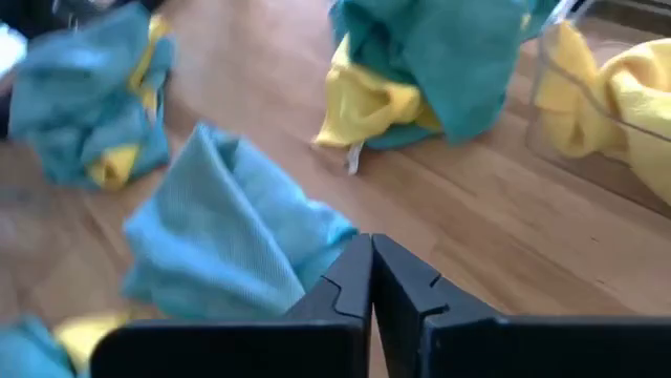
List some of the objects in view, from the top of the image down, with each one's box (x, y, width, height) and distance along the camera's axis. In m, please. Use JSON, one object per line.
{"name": "clear plastic container", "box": [526, 0, 145, 217], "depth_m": 0.329}
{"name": "teal cloth", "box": [330, 0, 227, 149], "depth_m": 0.285}
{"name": "teal cloth", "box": [9, 2, 166, 185], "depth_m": 0.382}
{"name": "yellow cloth", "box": [88, 16, 82, 174], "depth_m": 0.396}
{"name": "yellow cloth", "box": [535, 22, 136, 182], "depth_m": 0.230}
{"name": "yellow cloth", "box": [315, 36, 127, 111], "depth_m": 0.317}
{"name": "light blue cloth", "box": [124, 124, 234, 195], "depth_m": 0.279}
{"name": "yellow cloth", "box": [53, 312, 80, 60], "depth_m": 0.299}
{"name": "teal cloth", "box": [0, 316, 74, 62], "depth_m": 0.285}

